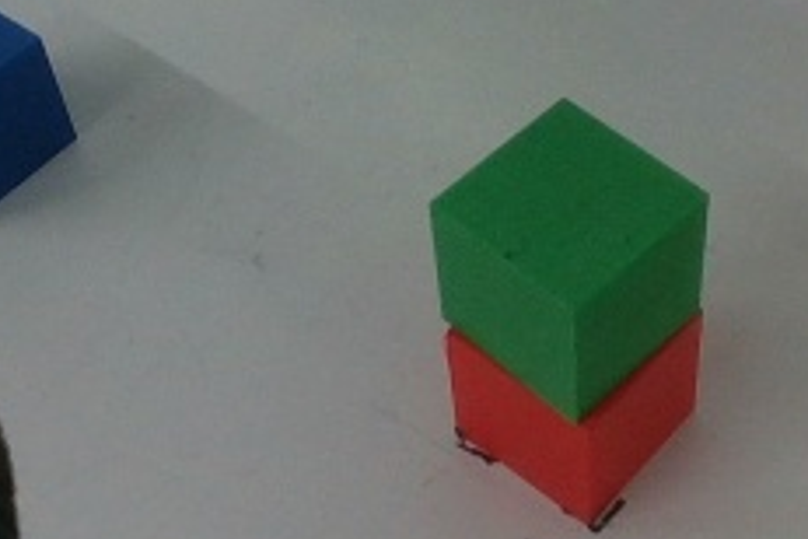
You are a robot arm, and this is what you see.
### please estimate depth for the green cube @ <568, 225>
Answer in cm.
38.6 centimeters.

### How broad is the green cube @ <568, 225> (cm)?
6.8 centimeters.

